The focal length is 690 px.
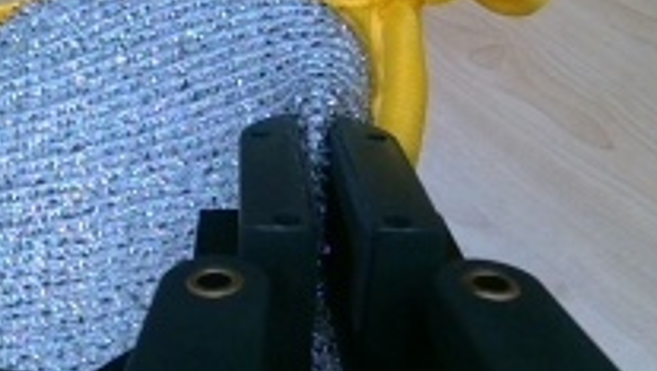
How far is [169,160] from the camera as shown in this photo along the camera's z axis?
0.095 meters

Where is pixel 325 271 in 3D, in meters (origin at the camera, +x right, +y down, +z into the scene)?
(-0.001, 0.011, 0.093)

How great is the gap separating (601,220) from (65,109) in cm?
21.2

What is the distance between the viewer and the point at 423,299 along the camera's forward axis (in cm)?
7.6

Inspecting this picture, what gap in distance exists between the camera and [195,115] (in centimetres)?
9.6

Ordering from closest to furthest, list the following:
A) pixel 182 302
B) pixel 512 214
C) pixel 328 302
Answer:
pixel 182 302 → pixel 328 302 → pixel 512 214

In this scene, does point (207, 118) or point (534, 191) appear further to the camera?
point (534, 191)

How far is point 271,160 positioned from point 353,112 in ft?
0.064

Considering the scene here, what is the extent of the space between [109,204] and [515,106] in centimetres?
21.2

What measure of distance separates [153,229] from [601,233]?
202 millimetres

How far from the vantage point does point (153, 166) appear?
0.095 metres

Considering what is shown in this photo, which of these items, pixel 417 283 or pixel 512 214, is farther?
pixel 512 214

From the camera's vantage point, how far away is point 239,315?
0.065 m

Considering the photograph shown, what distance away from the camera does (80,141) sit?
0.313ft

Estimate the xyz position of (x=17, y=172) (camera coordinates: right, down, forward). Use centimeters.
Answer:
(-4.5, -0.2, 9.5)

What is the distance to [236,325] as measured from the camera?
64 millimetres

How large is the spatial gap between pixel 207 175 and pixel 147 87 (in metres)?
0.016

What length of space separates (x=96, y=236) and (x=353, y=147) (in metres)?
0.037

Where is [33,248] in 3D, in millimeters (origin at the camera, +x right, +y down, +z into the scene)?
(-41, 9, 93)

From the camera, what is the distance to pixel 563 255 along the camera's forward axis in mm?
252

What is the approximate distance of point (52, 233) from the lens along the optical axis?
0.307 ft

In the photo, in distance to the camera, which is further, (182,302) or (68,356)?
(68,356)

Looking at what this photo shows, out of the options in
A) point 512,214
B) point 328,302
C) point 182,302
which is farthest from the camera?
point 512,214
